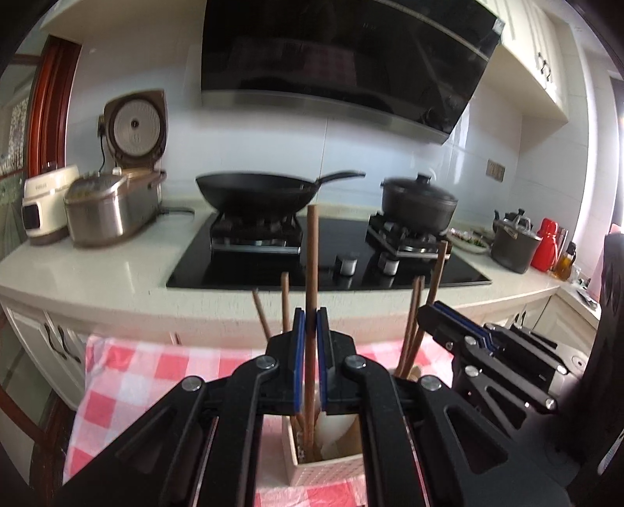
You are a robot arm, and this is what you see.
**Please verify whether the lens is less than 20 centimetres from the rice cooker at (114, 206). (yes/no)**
No.

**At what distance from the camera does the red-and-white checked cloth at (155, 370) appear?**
Around 30.9 centimetres.

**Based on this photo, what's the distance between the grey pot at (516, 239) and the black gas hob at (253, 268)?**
Around 85.0 centimetres.

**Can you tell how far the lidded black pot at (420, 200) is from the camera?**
Around 56.3 centimetres.

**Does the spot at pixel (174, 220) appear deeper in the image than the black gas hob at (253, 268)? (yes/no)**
Yes.

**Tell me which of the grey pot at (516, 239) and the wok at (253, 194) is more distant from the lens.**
The grey pot.

